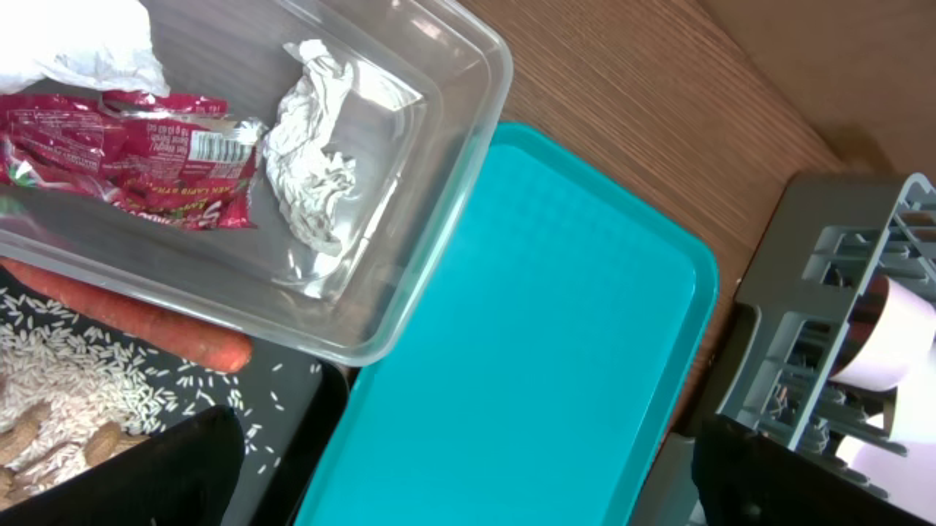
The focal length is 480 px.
(1) What's the camera depth reading for the white tissue near column 310, row 174?
Solution: 28.3 cm
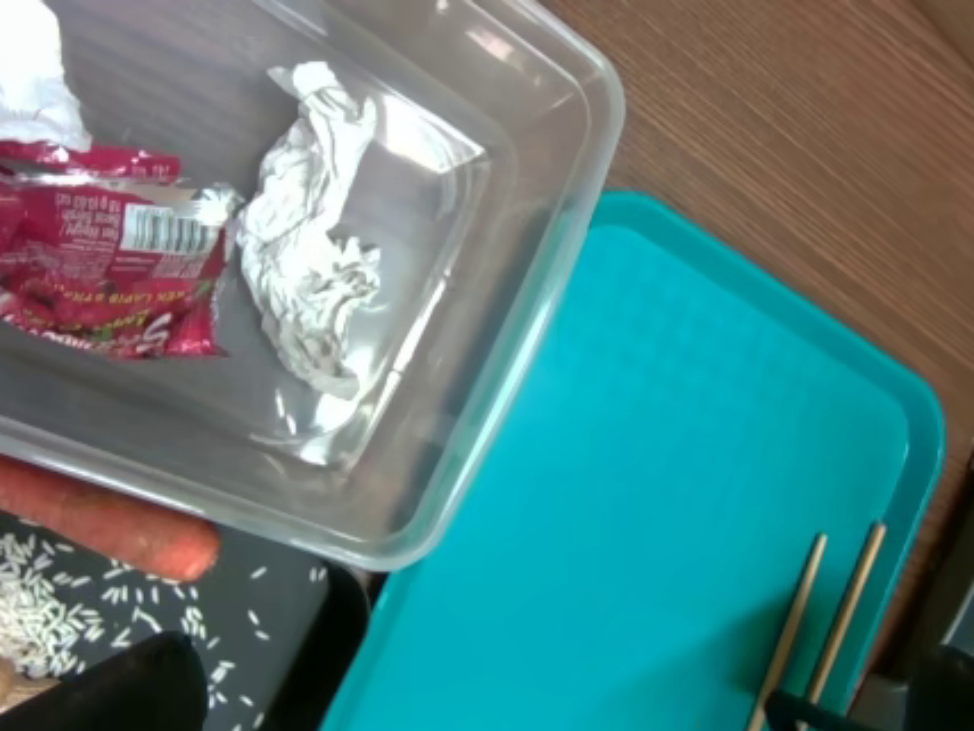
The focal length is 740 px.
(2) What's the camera depth reading for the red wrapper near column 78, row 249?
Solution: 25.7 cm
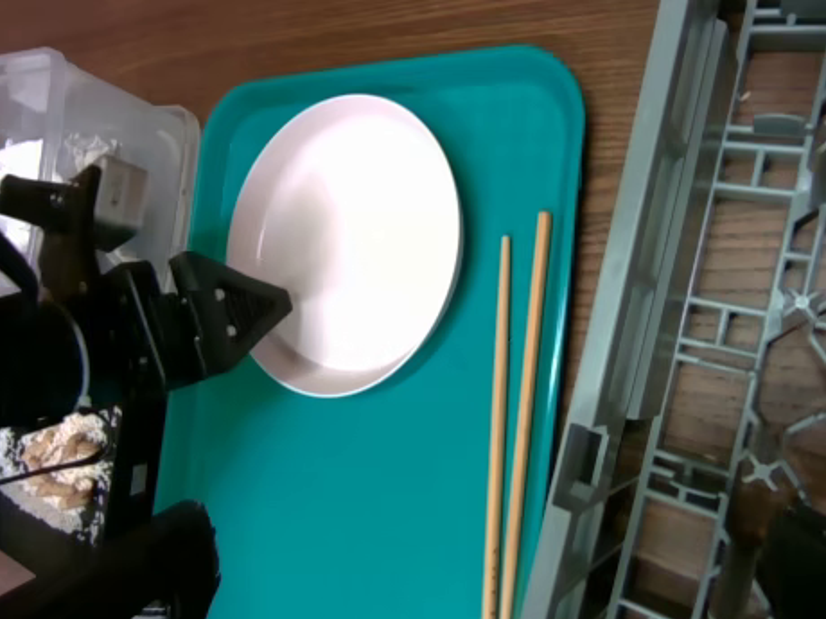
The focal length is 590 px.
(3) What's the camera depth reading for the dish rack near column 665, row 331?
Solution: 24.3 cm
